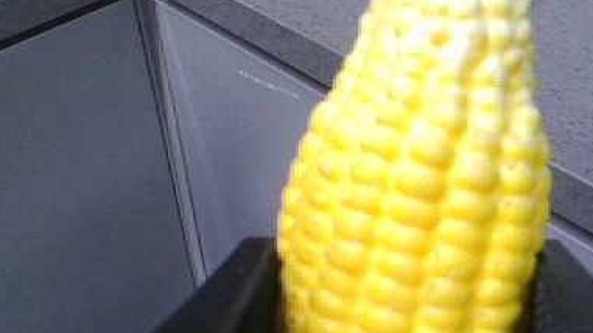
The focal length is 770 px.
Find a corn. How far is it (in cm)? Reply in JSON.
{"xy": [416, 204], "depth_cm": 9.7}
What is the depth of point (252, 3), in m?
0.71
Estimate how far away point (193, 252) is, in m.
1.06
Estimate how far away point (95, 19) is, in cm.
79.9
